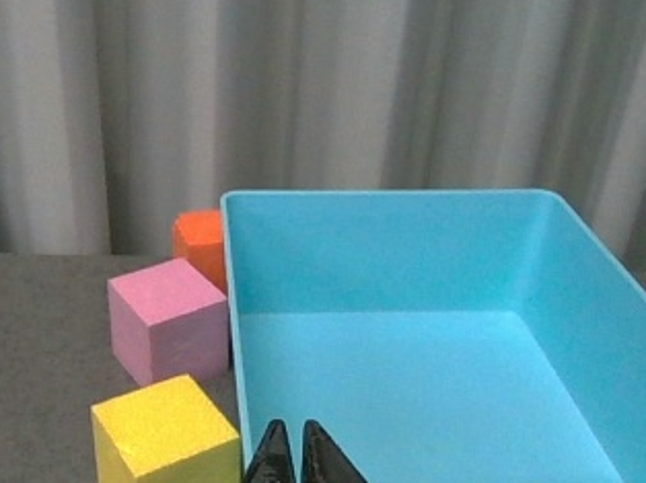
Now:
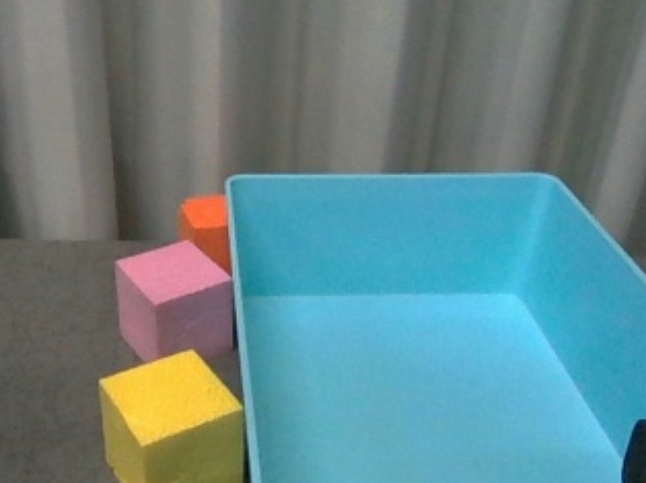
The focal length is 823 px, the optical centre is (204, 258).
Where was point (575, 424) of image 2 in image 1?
[577, 448]
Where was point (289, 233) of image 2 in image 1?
[285, 250]
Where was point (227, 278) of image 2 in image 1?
[222, 297]
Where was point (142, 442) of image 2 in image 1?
[136, 473]
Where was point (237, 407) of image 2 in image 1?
[233, 435]
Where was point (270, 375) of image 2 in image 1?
[266, 396]
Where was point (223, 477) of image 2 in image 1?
out of view
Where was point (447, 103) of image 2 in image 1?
[445, 116]
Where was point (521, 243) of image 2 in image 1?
[521, 260]
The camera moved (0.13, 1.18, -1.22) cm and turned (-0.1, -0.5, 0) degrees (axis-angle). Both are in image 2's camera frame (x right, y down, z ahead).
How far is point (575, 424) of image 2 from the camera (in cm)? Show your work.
In image 1: (577, 448)
Lens distortion: small
Without the rotation = (577, 448) rotated by (0.1, 0.5, 0) degrees = (586, 447)
Parallax in y = 447 - 424 = 23 px
Pixels from centre = 447 - 258 = 189 px
Depth = (focal length * move down - pixels from centre * move ahead) / parallax = (823 * 1.18 - 189 * (-1.22)) / 23 = (971.14 - (-230.58)) / 23 = 1201.72 / 23 = 52.2 cm
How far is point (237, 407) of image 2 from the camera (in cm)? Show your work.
In image 1: (233, 435)
Lens distortion: small
Without the rotation = (233, 435) rotated by (0.1, 0.5, 0) degrees = (240, 434)
Parallax in y = 434 - 407 = 27 px
Pixels from centre = 434 - 258 = 176 px
Depth = (focal length * move down - pixels from centre * move ahead) / parallax = (823 * 1.18 - 176 * (-1.22)) / 27 = (971.14 - (-214.72)) / 27 = 1185.86 / 27 = 43.9 cm
